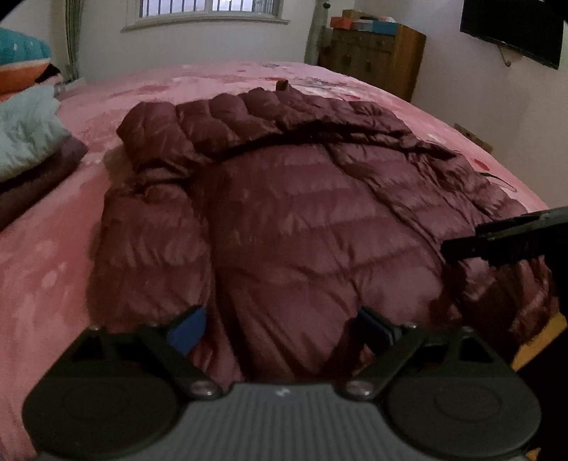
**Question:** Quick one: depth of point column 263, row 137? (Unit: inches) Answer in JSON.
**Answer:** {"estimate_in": 10.6}

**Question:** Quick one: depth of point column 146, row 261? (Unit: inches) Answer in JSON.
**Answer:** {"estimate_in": 6.2}

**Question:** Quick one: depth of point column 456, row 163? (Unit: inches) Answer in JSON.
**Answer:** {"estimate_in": 12.6}

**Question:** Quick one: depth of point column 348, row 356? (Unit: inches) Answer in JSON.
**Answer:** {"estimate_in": 5.2}

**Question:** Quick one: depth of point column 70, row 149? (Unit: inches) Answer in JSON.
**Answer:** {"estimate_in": 10.2}

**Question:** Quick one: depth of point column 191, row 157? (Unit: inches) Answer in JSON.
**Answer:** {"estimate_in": 9.8}

